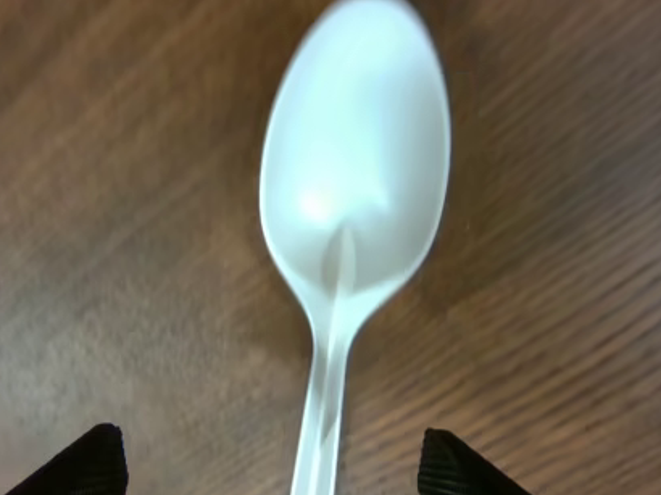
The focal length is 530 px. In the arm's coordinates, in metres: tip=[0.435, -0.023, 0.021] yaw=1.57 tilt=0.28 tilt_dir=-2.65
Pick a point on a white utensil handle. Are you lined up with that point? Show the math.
White utensil handle: at (313, 489)
Where the gripper would land: (289, 377)
Offset right in the picture ≈ 0.007 m
Offset up in the picture ≈ -0.030 m
Picture right, in the arm's axes = (cos(yaw), sin(yaw)) = (cos(1.57), sin(1.57)) = (0.001, 1.000)
Picture up, in the arm's axes = (-sin(yaw), cos(yaw)) = (-1.000, 0.001)
Move = offset right × picture right + offset up × picture up = 0.007 × (0.001, 1.000) + (-0.030) × (-1.000, 0.001) = (0.030, 0.007) m
Target = tip + move = (0.435, -0.023) + (0.030, 0.007) = (0.465, -0.016) m
Length of the move = √(0.030² + 0.007²) = 0.031 m
Lined up (within 0.02 m)? 0.031 ≥ 0.02, so no
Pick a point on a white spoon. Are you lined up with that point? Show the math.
White spoon: at (360, 134)
Where the gripper would land: (289, 377)
Offset right in the picture ≈ 0.014 m
Offset up in the picture ≈ 0.057 m
Picture right, in the arm's axes = (cos(yaw), sin(yaw)) = (cos(1.57), sin(1.57)) = (0.001, 1.000)
Picture up, in the arm's axes = (-sin(yaw), cos(yaw)) = (-1.000, 0.001)
Move = offset right × picture right + offset up × picture up = 0.014 × (0.001, 1.000) + 0.057 × (-1.000, 0.001) = (-0.057, 0.014) m
Target = tip + move = (0.435, -0.023) + (-0.057, 0.014) = (0.378, -0.009) m
Length of the move = √((-0.057)² + 0.014²) = 0.059 m
Lined up (within 0.02 m)? 0.059 ≥ 0.02, so no
